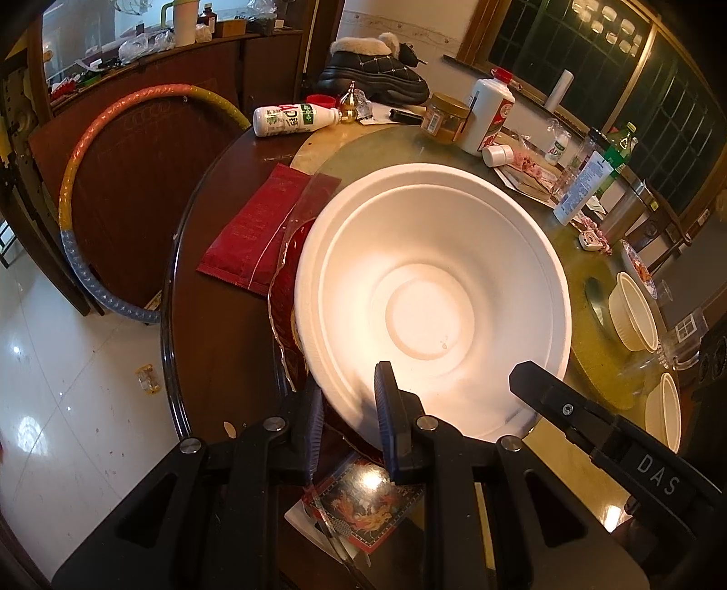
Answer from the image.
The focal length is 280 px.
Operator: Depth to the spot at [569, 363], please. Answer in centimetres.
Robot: 25.9 centimetres
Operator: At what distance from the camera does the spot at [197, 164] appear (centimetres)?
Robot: 90.5 centimetres
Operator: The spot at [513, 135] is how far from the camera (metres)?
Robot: 0.693 metres
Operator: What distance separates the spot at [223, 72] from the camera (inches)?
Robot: 30.1 inches
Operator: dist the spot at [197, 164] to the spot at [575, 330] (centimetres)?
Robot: 123.7 centimetres
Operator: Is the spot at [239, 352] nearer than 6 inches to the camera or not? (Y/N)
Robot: N
